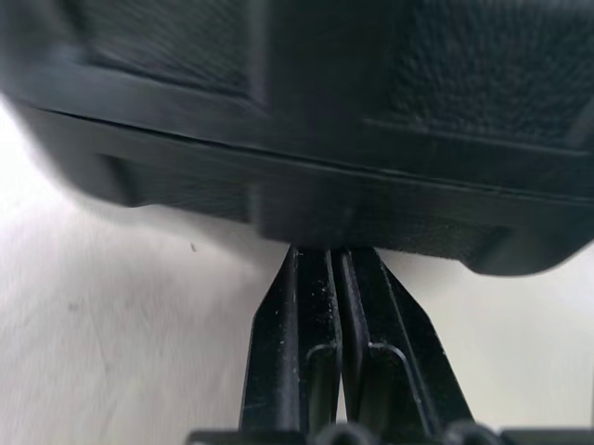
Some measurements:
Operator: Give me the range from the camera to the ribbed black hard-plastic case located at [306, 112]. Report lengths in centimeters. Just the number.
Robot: 5.3
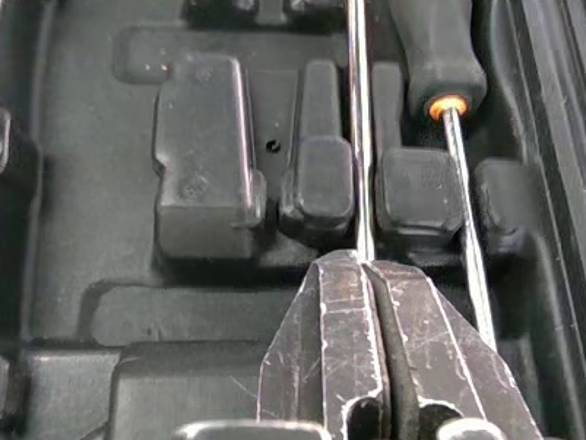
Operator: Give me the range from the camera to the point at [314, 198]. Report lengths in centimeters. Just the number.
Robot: 12.4
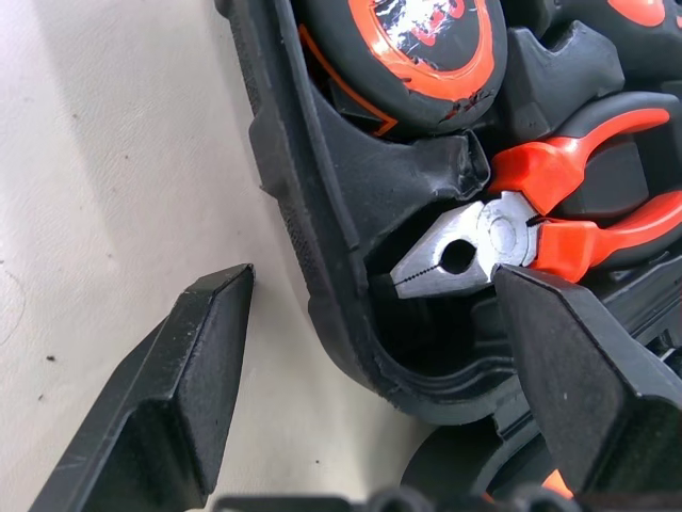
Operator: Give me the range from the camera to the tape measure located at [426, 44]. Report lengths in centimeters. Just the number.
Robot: 9.3
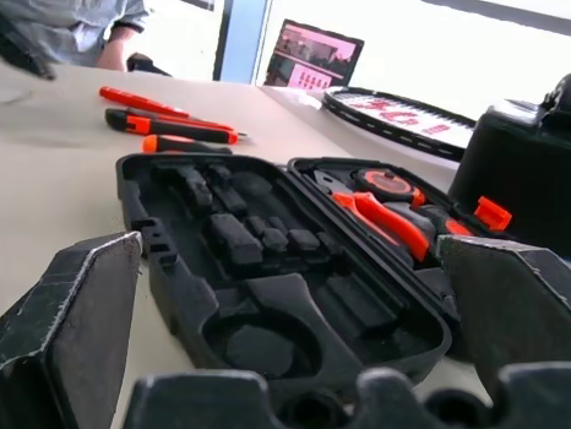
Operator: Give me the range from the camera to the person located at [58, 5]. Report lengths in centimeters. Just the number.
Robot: 101.2
